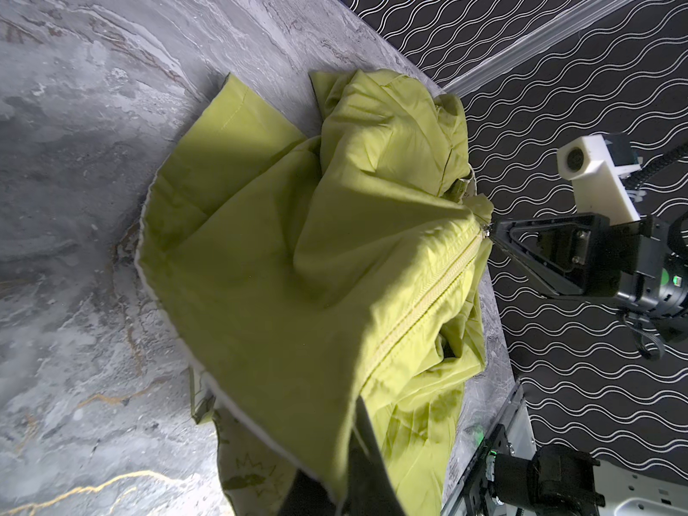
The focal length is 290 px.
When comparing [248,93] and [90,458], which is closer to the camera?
[90,458]

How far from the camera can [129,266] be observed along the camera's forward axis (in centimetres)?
18.7

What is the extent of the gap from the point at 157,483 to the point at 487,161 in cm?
83.3

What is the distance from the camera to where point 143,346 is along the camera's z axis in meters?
0.186

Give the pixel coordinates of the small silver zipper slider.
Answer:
(486,230)

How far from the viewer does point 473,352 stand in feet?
1.121

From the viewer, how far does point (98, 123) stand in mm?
187

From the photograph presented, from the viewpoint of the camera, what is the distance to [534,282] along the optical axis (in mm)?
262

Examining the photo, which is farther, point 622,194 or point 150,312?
point 622,194

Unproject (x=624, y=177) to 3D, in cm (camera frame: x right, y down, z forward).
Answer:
(24.9, -6.7, 25.2)

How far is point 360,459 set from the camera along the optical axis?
74 mm

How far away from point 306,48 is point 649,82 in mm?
672

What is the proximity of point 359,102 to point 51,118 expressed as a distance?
25.7 centimetres

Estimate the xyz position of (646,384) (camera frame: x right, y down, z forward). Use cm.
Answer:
(58.1, 22.6, 56.3)

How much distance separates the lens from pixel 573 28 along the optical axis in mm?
608

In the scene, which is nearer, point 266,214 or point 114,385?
point 114,385

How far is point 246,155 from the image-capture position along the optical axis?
252 millimetres

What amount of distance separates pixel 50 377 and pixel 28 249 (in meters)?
0.065
